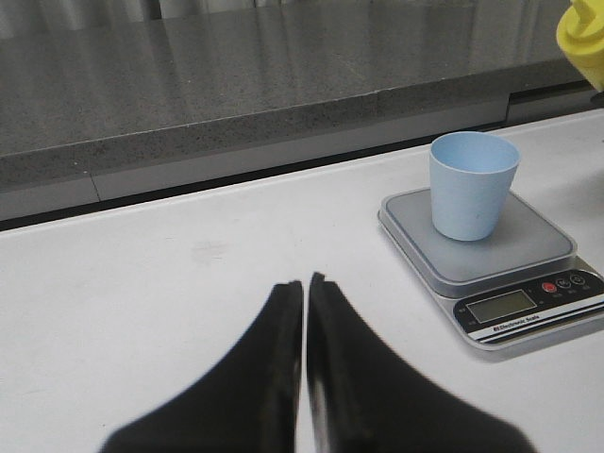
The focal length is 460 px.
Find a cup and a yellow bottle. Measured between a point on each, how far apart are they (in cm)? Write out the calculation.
Cup: at (472, 183), depth ≈ 38.7 cm
Yellow bottle: at (582, 39), depth ≈ 39.1 cm
Difference across the image ≈ 15.3 cm
Depth difference = 39.1 - 38.7 = 0.4 cm
Distance = √(difference across the image² + depth difference²) = √(15.3² + 0.4²) = 15.3 cm
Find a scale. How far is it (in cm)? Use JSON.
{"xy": [495, 253], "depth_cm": 42.2}
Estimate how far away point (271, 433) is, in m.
0.060
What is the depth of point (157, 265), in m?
0.494
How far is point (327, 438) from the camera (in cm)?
7.9
